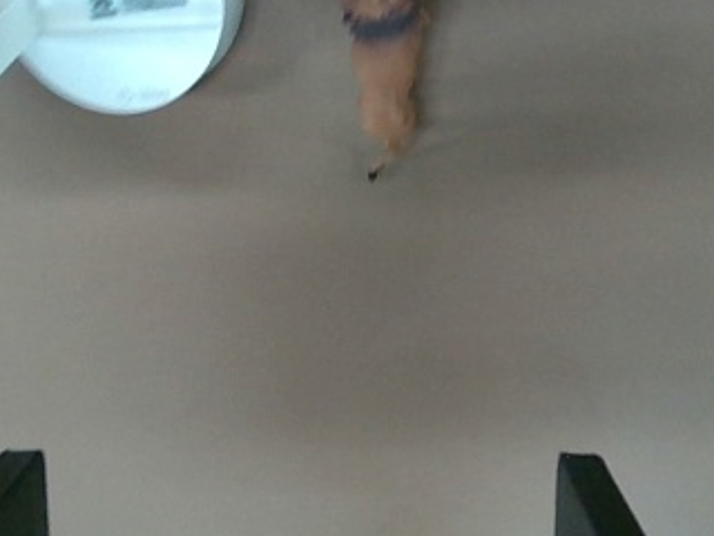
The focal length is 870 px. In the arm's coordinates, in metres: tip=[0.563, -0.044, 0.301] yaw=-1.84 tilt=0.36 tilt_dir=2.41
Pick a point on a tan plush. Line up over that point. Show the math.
Tan plush: pixel (384, 18)
Where the gripper would land: (434, 36)
Gap right in the image ≈ -0.015 m
Gap up in the image ≈ 0.027 m
Image right, in the arm's axes = (cos(yaw), sin(yaw)) = (cos(-1.84), sin(-1.84)) = (-0.266, -0.964)
Image up, in the arm's axes = (-sin(yaw), cos(yaw)) = (0.964, -0.266)
Move = gap right × image right + gap up × image up = -0.015 × (-0.266, -0.964) + 0.027 × (0.964, -0.266) = (0.030, 0.007) m
Target = tip + move = (0.563, -0.044) + (0.030, 0.007) = (0.593, -0.037) m
Distance to move = √(0.030² + 0.007²) = 0.031 m
Already lined up (within 0.02 m)? 0.031 ≥ 0.02, so no
